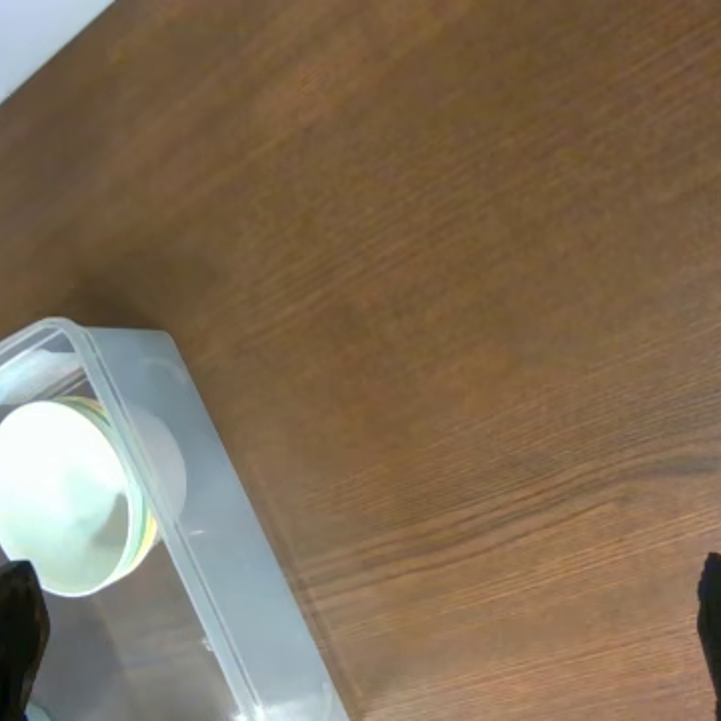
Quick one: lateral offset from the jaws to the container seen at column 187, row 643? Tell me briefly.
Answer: Looks like 12 centimeters to the left.
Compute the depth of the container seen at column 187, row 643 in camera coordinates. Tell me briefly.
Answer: Somewhere near 46 centimeters.
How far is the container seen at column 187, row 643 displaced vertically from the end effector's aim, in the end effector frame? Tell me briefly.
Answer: 30 centimeters down relative to the gripper axis.
